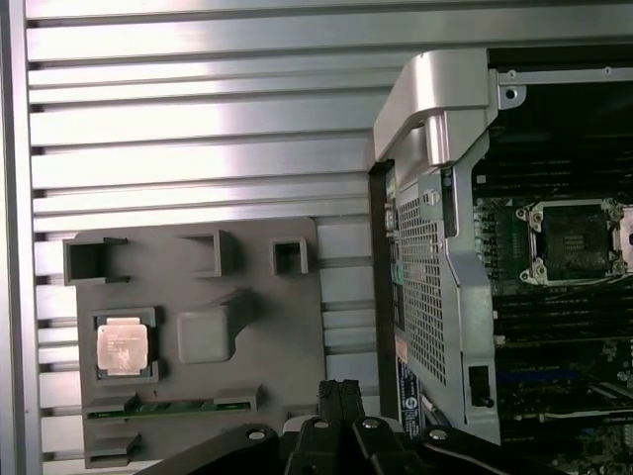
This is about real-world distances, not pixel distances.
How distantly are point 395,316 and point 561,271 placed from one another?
0.153 meters

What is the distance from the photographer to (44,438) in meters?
0.350

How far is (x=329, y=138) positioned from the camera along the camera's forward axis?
1.192 feet

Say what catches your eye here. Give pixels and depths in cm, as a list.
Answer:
- cpu [124, 348]: 33.3 cm
- grey fixture [268, 328]: 35.2 cm

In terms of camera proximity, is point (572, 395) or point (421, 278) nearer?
point (421, 278)

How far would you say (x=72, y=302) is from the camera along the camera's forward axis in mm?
355

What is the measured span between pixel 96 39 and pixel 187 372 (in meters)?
0.320

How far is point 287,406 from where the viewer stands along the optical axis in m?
0.350

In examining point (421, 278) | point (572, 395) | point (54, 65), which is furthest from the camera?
point (54, 65)

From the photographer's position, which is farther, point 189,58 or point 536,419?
point 189,58

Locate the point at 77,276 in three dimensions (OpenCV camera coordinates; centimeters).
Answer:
(-19.5, 2.8, 31.9)

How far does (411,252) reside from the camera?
0.274 m

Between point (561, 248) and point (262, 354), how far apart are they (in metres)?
0.281

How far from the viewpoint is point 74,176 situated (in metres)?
0.359

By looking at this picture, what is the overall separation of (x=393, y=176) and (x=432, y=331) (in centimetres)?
13.4

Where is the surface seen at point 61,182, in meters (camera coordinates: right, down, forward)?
(-0.234, -0.056, 0.359)

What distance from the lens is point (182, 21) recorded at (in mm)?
364

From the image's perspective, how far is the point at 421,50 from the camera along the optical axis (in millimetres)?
367
